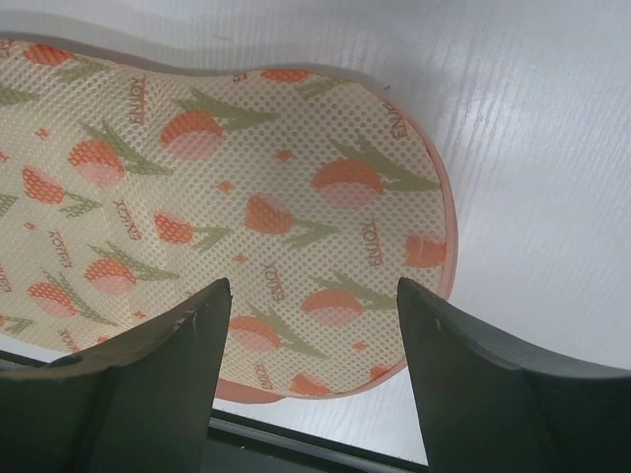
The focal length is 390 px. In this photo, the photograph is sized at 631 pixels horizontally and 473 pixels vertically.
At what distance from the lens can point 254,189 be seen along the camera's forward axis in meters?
0.172

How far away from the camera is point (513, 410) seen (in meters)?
0.063

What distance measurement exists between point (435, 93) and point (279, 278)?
0.385 feet

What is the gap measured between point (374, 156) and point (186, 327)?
10.3 cm

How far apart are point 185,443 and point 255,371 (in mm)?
122

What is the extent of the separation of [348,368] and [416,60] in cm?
15.9

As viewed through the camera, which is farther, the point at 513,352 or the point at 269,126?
the point at 269,126

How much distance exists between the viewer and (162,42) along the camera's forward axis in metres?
0.196

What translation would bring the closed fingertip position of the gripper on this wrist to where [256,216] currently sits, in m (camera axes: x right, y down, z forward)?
(-0.026, -0.029, 0.028)

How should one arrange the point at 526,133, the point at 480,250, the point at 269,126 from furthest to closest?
the point at 480,250 → the point at 526,133 → the point at 269,126

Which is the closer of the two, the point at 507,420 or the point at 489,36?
the point at 507,420

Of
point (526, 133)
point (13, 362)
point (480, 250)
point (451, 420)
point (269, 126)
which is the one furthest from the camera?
point (13, 362)

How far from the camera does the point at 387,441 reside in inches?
11.55

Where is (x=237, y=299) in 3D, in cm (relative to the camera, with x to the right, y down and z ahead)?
(-4.2, 3.0, 20.2)

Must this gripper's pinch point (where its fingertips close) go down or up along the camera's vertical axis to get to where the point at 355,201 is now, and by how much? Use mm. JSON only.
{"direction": "up", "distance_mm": 35}

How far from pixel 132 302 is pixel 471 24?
0.731 ft

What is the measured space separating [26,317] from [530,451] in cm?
27.4

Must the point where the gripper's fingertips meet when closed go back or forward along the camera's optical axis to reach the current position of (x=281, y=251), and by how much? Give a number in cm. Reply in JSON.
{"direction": "forward", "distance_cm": 3.4}

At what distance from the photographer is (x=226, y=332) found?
0.144 m

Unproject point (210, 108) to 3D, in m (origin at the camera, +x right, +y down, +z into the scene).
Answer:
(-0.046, -0.057, 0.166)

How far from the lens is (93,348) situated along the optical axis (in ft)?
0.268

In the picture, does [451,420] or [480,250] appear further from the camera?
[480,250]

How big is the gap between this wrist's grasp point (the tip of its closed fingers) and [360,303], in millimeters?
48

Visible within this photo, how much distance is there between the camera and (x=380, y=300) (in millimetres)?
188

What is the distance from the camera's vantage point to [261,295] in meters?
0.197

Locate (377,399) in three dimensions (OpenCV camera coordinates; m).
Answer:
(0.044, 0.114, 0.276)

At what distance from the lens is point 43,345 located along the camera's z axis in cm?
24.2
